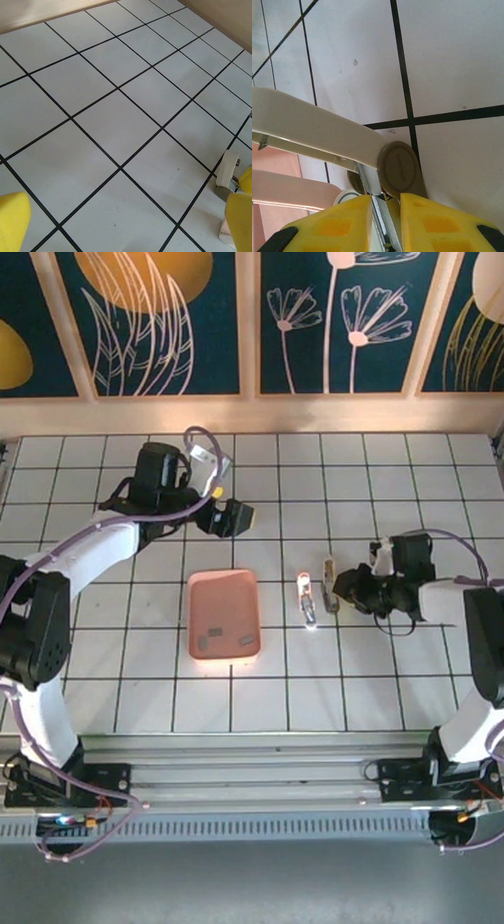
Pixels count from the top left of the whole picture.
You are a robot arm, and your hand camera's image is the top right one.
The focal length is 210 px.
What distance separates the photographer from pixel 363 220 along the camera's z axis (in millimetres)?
68

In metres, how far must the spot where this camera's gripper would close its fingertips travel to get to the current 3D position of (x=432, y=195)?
0.025

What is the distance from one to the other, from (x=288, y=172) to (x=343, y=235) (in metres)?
0.174

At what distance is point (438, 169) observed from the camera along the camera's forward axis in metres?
0.096

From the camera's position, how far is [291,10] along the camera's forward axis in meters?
0.192

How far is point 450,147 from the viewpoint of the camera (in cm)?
9.0

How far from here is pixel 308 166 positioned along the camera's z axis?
207mm

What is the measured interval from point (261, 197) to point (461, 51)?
116 millimetres

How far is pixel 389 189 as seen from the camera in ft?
0.291

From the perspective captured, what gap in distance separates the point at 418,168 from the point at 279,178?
75 millimetres

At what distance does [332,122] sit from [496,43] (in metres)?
0.066

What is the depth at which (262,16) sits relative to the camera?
0.836ft

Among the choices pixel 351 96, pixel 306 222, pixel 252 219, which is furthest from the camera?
pixel 252 219

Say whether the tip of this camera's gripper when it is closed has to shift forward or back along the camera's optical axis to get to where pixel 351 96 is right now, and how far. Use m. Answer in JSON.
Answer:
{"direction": "forward", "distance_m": 0.047}

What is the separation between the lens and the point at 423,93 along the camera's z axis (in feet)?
0.318

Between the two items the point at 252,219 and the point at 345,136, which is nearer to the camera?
the point at 345,136

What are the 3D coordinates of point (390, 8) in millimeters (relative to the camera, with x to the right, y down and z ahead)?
(6, -60, 105)

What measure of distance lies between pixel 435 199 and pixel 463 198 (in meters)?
0.014

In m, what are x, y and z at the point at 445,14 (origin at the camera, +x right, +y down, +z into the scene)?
(0.028, -0.046, 0.084)

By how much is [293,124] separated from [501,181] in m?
0.079

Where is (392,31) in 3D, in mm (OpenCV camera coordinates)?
(7, -49, 106)

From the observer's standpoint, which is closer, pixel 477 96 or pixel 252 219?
pixel 477 96

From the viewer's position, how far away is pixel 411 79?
101mm

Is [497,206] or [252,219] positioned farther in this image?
[252,219]

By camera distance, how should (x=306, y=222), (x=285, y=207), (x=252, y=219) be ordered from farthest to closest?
(x=252, y=219)
(x=285, y=207)
(x=306, y=222)

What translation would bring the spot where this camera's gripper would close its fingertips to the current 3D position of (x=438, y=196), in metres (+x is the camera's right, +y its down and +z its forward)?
(0.025, -0.002, 0.005)

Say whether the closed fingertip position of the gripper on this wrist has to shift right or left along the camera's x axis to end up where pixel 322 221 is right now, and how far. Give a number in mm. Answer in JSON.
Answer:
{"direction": "left", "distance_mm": 22}
